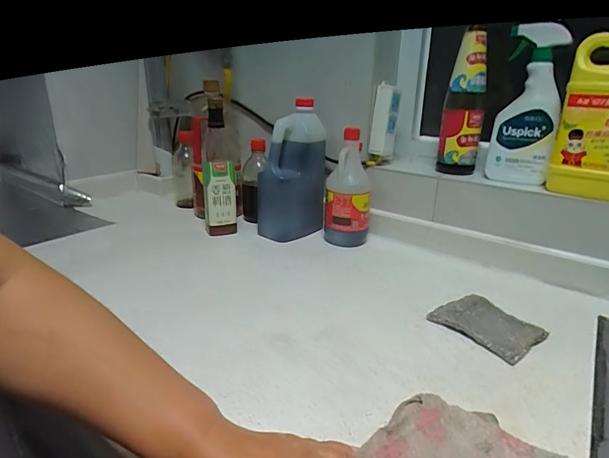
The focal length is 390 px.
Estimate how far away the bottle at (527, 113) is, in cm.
65.7
